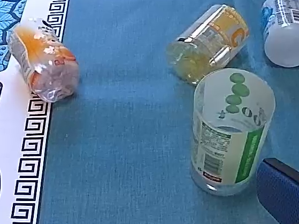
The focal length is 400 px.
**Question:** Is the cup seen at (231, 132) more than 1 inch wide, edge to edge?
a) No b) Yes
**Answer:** b

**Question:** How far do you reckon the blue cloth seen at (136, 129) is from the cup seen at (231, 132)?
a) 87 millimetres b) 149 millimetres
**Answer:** b

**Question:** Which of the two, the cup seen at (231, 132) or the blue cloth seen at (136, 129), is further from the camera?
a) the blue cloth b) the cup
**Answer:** a

